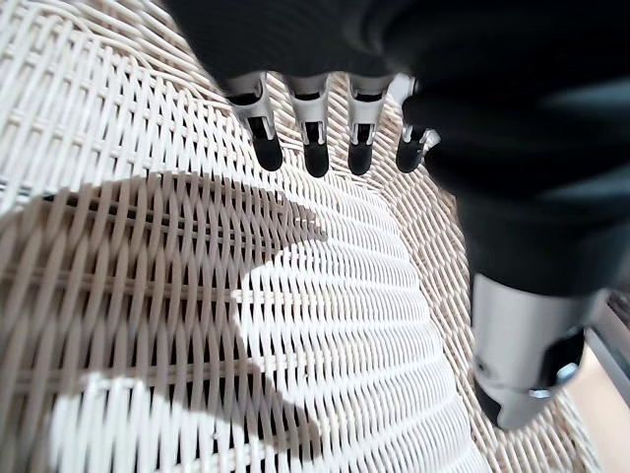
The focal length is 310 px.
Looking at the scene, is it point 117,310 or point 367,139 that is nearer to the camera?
point 117,310

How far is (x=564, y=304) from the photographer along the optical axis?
0.195 feet

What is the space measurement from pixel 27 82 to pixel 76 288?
8.0 cm

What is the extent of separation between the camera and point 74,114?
11.5cm

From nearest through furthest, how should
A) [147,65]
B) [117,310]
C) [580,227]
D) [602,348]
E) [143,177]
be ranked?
[580,227] → [117,310] → [143,177] → [147,65] → [602,348]

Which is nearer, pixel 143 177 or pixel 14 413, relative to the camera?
pixel 14 413

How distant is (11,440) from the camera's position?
2.72 inches

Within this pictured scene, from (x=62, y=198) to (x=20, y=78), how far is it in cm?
4.9

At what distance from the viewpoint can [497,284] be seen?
2.53 inches

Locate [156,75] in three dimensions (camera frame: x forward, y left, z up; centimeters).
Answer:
(15.6, 8.4, 9.1)

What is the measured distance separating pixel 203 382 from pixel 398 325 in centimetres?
13.5

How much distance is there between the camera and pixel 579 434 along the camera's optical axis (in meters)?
0.186

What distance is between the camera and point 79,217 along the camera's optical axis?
0.101m

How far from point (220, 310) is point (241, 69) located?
83 mm

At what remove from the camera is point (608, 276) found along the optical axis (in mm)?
55

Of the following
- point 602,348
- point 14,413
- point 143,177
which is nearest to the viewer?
point 14,413

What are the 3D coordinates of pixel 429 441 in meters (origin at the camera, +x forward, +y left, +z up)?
(0.171, -0.060, -0.103)

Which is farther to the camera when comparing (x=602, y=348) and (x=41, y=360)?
(x=602, y=348)

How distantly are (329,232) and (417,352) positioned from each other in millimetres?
99

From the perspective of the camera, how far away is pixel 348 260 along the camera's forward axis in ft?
0.660

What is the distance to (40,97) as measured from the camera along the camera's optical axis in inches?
4.30

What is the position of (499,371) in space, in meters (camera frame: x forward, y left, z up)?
(0.077, -0.044, -0.029)

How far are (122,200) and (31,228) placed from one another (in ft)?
0.093
